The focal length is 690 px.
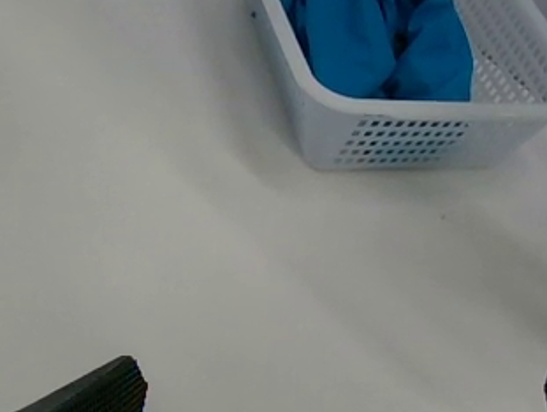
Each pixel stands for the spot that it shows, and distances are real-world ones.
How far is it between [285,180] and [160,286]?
0.476 feet

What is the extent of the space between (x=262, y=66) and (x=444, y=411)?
356mm

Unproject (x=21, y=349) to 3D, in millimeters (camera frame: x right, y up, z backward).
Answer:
(-149, -86, -420)

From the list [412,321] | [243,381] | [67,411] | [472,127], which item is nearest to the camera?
[67,411]

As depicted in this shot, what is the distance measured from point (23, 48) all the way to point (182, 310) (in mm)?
275

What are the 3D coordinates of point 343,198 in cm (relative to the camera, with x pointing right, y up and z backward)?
(5.8, 0.6, -56.0)

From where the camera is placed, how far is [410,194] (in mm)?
580

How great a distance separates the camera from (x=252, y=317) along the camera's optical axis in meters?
0.467

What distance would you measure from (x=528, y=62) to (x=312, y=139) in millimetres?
233

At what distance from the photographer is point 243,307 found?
1.544 ft

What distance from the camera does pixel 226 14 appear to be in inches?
27.14

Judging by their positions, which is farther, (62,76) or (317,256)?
(62,76)

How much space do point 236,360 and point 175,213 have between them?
126 mm

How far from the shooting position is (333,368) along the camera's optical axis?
45.2 centimetres

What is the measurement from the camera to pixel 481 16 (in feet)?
2.248

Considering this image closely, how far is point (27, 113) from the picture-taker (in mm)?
548

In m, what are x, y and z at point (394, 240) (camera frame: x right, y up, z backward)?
(0.097, -0.028, -0.542)

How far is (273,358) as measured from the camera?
0.448 m

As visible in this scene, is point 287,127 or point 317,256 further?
point 287,127

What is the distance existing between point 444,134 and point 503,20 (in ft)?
0.600

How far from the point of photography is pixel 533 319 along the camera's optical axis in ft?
1.695

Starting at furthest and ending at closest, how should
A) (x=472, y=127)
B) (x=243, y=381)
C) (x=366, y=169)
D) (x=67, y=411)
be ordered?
(x=366, y=169) > (x=472, y=127) > (x=243, y=381) > (x=67, y=411)
